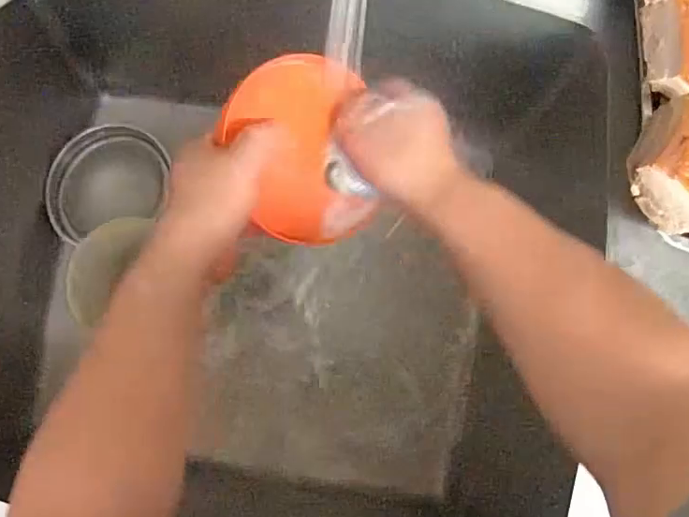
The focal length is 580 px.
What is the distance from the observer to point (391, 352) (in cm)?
72.1

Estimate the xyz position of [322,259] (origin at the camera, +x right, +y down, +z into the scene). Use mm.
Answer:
(-28, 1, 732)

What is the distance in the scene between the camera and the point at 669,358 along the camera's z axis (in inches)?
9.97

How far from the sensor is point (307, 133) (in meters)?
0.420

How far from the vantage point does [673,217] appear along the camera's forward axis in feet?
1.209

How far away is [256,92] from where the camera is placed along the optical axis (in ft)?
1.263

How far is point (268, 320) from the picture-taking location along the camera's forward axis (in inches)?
28.43

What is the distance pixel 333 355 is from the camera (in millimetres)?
720

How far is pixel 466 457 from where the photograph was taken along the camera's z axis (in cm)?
70.2

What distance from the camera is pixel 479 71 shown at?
0.603 meters
